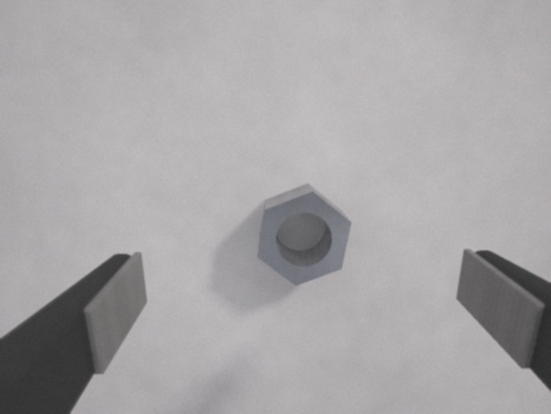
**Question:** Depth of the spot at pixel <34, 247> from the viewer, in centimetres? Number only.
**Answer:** 17.9

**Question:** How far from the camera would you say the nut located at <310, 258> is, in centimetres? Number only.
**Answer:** 16.9

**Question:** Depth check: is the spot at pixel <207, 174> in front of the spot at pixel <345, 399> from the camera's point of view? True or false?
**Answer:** true

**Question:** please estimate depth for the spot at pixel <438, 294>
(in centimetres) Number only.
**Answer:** 18.9

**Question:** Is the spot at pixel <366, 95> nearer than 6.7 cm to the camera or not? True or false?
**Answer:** false

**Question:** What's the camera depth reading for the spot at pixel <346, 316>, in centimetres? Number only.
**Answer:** 19.1

